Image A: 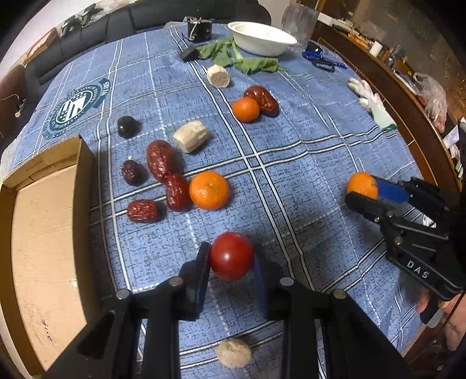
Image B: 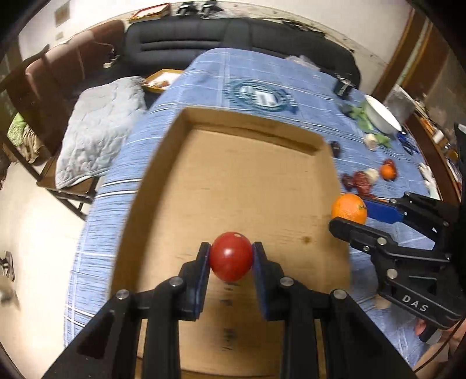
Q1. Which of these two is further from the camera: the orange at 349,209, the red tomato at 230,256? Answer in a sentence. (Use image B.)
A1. Seen from the camera, of the orange at 349,209 and the red tomato at 230,256 the further one is the orange.

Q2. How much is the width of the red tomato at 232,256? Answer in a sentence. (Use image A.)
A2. The physical width of the red tomato at 232,256 comes out to 0.03 metres.

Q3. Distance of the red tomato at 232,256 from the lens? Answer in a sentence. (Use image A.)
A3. The depth of the red tomato at 232,256 is 0.10 metres.

